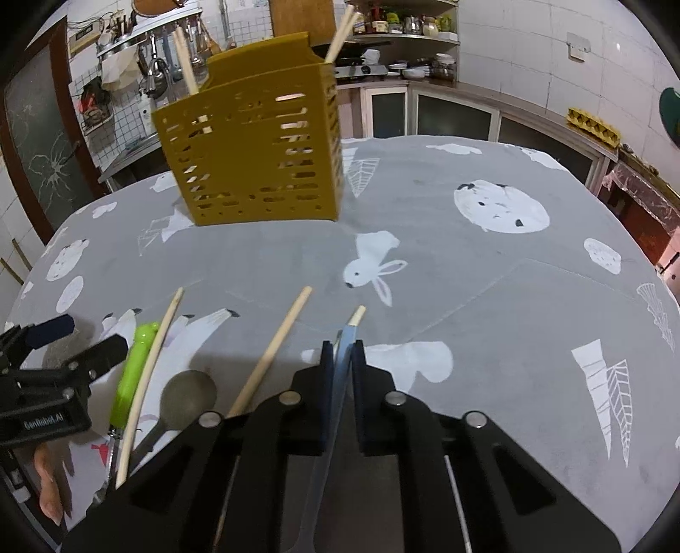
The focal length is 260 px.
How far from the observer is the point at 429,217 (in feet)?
0.683

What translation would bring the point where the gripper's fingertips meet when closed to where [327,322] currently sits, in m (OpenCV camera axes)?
(-0.009, -0.012, 0.022)

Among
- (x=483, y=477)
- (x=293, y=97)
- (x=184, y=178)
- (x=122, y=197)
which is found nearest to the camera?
(x=483, y=477)

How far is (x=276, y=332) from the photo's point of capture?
0.148 meters

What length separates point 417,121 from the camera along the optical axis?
1.226 metres

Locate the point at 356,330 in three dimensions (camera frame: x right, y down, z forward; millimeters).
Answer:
(9, 28, 144)

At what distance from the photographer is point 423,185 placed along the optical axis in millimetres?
244

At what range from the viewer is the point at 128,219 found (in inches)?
10.79

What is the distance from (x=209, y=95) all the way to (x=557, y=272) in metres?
0.302

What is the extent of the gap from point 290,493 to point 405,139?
15.63 inches

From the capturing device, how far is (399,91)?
1.117m

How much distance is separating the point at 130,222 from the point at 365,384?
365 mm

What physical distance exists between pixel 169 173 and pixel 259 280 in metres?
0.328

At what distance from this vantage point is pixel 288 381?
0.422ft

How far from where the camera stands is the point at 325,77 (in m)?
0.142

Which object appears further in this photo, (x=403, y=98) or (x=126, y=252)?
(x=403, y=98)

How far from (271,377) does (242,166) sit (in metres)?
0.162

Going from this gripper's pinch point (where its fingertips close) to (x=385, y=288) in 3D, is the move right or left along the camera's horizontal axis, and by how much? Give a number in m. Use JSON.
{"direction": "right", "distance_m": 0.027}

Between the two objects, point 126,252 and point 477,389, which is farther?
point 126,252

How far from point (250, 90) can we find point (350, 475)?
0.773 feet

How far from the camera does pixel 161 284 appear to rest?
0.604 ft

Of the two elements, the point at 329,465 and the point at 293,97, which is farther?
the point at 293,97

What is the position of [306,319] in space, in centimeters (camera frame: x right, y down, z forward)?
(-2.0, 2.4, 15.4)

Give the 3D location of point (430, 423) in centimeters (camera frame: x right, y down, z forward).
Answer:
(2.5, 3.9, 6.1)

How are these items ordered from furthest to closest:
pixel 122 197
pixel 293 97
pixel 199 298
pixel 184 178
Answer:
pixel 122 197, pixel 184 178, pixel 199 298, pixel 293 97

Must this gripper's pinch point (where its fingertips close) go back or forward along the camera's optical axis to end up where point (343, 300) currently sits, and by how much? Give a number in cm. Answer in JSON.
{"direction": "forward", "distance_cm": 3.2}

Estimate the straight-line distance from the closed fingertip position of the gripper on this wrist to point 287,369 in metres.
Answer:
0.032
